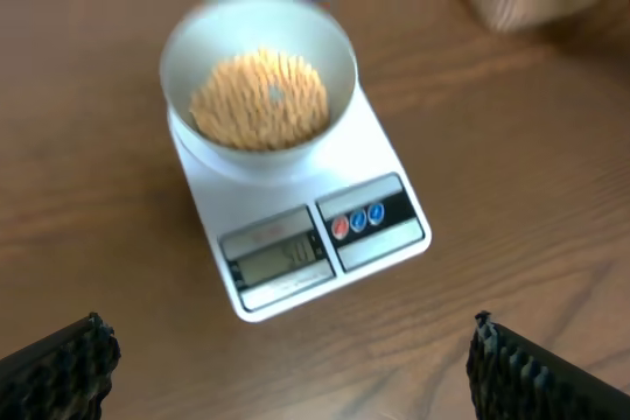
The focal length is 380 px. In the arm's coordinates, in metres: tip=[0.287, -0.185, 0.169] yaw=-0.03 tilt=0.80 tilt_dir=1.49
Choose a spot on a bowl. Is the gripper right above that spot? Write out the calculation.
Bowl: at (231, 27)
Going straight down, the gripper lands at: (279, 343)
Error right in the picture ≈ -0.040 m
Error up in the picture ≈ 0.202 m
Picture right, in the arm's axes = (cos(yaw), sin(yaw)) = (cos(-0.03), sin(-0.03)) = (1.000, -0.030)
Picture up, in the arm's axes = (-sin(yaw), cos(yaw)) = (0.030, 1.000)
Move = error right × picture right + error up × picture up = -0.040 × (1.000, -0.030) + 0.202 × (0.030, 1.000) = (-0.034, 0.203) m
Target = tip + move = (0.287, -0.185) + (-0.034, 0.203) = (0.253, 0.018) m
Distance to move = √((-0.034)² + 0.203²) = 0.206 m
Lined up (within 0.02 m)? 0.206 ≥ 0.02, so no
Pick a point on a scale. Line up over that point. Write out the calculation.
Scale: at (312, 217)
Going straight down, the gripper lands at: (279, 343)
Error right in the picture ≈ 0.020 m
Error up in the picture ≈ 0.086 m
Picture right, in the arm's axes = (cos(yaw), sin(yaw)) = (cos(-0.03), sin(-0.03)) = (1.000, -0.030)
Picture up, in the arm's axes = (-sin(yaw), cos(yaw)) = (0.030, 1.000)
Move = error right × picture right + error up × picture up = 0.020 × (1.000, -0.030) + 0.086 × (0.030, 1.000) = (0.023, 0.085) m
Target = tip + move = (0.287, -0.185) + (0.023, 0.085) = (0.310, -0.100) m
Distance to move = √(0.023² + 0.085²) = 0.088 m
Lined up already (within 0.02 m)? 0.088 ≥ 0.02, so no
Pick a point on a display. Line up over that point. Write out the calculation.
Display: at (288, 254)
Going straight down, the gripper lands at: (279, 343)
Error right in the picture ≈ 0.004 m
Error up in the picture ≈ 0.058 m
Picture right, in the arm's axes = (cos(yaw), sin(yaw)) = (cos(-0.03), sin(-0.03)) = (1.000, -0.030)
Picture up, in the arm's axes = (-sin(yaw), cos(yaw)) = (0.030, 1.000)
Move = error right × picture right + error up × picture up = 0.004 × (1.000, -0.030) + 0.058 × (0.030, 1.000) = (0.006, 0.058) m
Target = tip + move = (0.287, -0.185) + (0.006, 0.058) = (0.293, -0.127) m
Distance to move = √(0.006² + 0.058²) = 0.058 m
Lined up already (within 0.02 m)? 0.058 ≥ 0.02, so no
